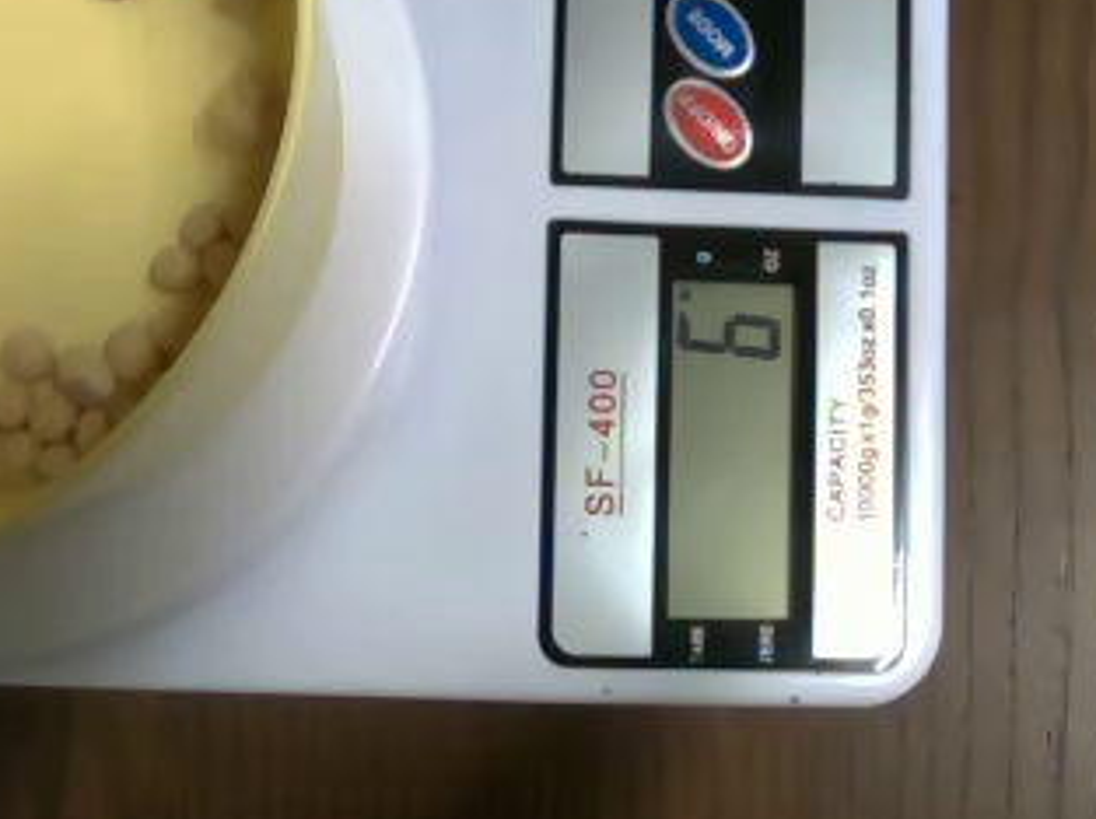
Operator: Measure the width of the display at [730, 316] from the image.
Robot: 1.8 cm
